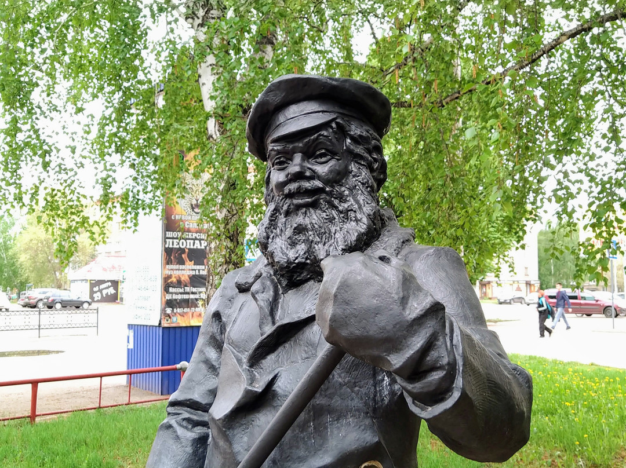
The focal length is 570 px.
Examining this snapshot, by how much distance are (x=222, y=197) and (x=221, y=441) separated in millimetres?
4363

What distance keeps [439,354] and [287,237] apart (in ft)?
2.42

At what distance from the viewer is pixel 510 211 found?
3701mm

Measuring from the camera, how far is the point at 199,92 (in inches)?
289

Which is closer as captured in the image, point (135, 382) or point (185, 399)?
point (185, 399)

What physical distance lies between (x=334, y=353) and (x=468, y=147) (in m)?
4.61

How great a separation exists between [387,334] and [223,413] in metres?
0.66

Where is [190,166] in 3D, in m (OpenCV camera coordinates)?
(-1.59, -0.87, 7.43)

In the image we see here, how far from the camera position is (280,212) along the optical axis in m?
1.76

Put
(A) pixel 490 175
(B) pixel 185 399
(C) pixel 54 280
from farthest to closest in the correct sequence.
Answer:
(C) pixel 54 280, (A) pixel 490 175, (B) pixel 185 399

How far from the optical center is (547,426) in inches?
234

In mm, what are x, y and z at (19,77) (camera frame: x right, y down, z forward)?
(-3739, -1997, 7305)

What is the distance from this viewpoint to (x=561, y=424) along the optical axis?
19.6ft

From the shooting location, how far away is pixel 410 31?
15.5 ft

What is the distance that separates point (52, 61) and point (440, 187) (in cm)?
546

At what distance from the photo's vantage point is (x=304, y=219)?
1689mm

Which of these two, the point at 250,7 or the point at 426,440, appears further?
the point at 426,440

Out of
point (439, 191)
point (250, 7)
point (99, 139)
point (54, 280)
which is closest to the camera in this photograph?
point (250, 7)

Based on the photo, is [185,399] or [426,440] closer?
[185,399]

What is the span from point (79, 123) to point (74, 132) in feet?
0.92

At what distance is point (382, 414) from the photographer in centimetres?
146

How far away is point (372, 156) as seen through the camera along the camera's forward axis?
1789mm

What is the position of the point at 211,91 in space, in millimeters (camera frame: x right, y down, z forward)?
(-1128, -1585, 6363)
